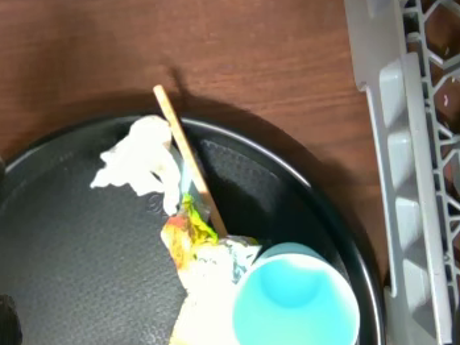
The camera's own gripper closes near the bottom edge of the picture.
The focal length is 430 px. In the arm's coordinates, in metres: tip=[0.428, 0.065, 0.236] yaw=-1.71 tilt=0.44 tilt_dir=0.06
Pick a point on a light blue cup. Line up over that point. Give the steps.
Light blue cup: at (297, 312)
Spot straight below the gripper: (266, 218)
Error right in the image ~ 0.024 m
Error up in the image ~ -0.067 m
Image right, in the arm's axes = (cos(yaw), sin(yaw)) = (cos(-1.71), sin(-1.71)) = (-0.139, -0.990)
Image up, in the arm's axes = (-sin(yaw), cos(yaw)) = (0.990, -0.139)
Move = error right * image right + error up * image up = 0.024 * (-0.139, -0.990) + (-0.067) * (0.990, -0.139) = (-0.070, -0.014) m
Goal = tip + move = (0.428, 0.065) + (-0.070, -0.014) = (0.358, 0.051) m
Distance to move = sqrt((-0.070)**2 + (-0.014)**2) = 0.071 m
Lined up already (within 0.02 m)? 0.071 >= 0.02, so no
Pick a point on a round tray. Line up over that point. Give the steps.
Round tray: at (71, 252)
Spot straight below the gripper: (266, 218)
Error right in the image ~ -0.159 m
Error up in the image ~ -0.030 m
Image right, in the arm's axes = (cos(yaw), sin(yaw)) = (cos(-1.71), sin(-1.71)) = (-0.139, -0.990)
Image up, in the arm's axes = (-sin(yaw), cos(yaw)) = (0.990, -0.139)
Move = error right * image right + error up * image up = -0.159 * (-0.139, -0.990) + (-0.030) * (0.990, -0.139) = (-0.008, 0.162) m
Goal = tip + move = (0.428, 0.065) + (-0.008, 0.162) = (0.420, 0.227) m
Distance to move = sqrt((-0.008)**2 + 0.162**2) = 0.162 m
Lined up already (within 0.02 m)? 0.162 >= 0.02, so no
